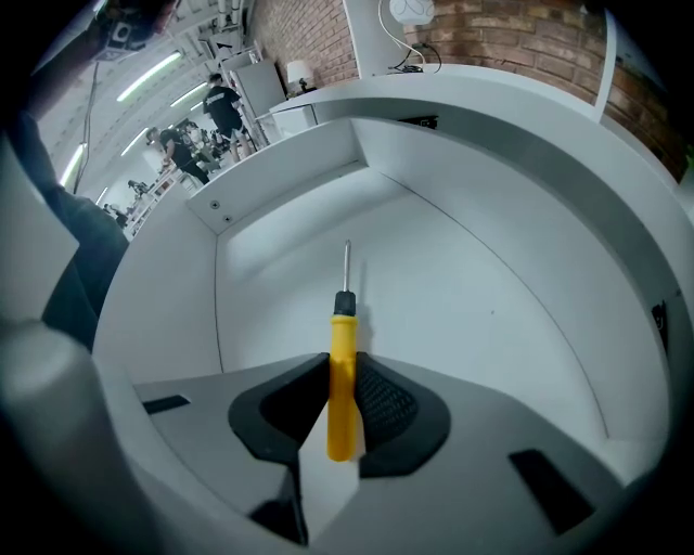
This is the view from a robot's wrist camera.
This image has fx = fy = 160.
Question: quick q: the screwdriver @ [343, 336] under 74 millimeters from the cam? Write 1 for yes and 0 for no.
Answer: 0

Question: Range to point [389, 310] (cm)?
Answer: It's roughly 12.9 centimeters from the lens.

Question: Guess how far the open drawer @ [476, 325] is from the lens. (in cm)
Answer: Depth: 10.6 centimeters.

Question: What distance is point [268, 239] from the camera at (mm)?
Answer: Roughly 207 millimeters from the viewpoint.

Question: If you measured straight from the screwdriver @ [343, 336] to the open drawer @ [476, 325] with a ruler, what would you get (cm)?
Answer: It comes to 10.5 centimeters.

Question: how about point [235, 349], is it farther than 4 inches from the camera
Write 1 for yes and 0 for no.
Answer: 1

